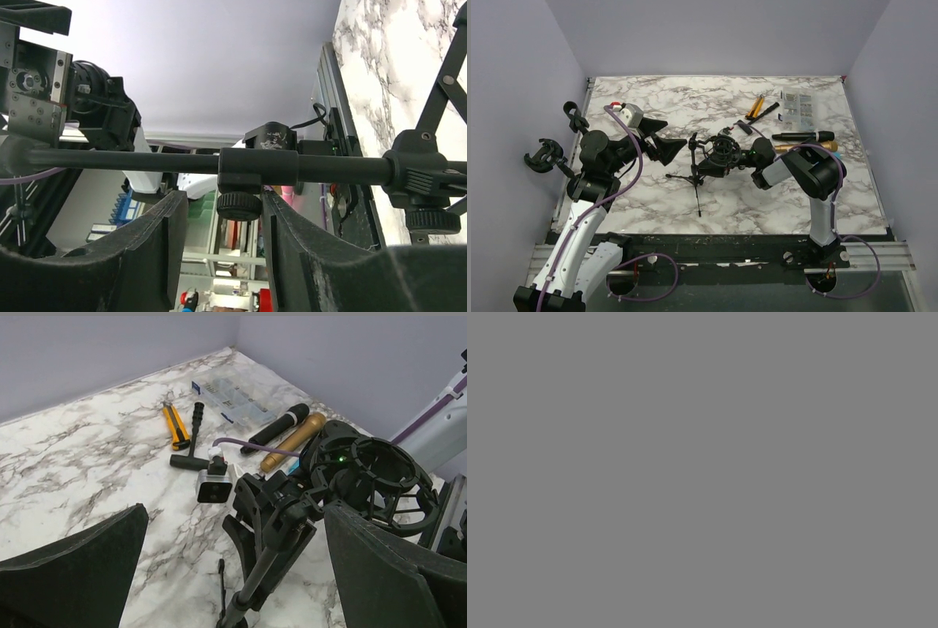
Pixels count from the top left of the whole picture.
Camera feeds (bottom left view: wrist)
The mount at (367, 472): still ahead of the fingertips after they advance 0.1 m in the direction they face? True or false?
False.
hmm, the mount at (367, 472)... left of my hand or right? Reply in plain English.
Horizontally, the mount at (367, 472) is offset from the gripper to the right.
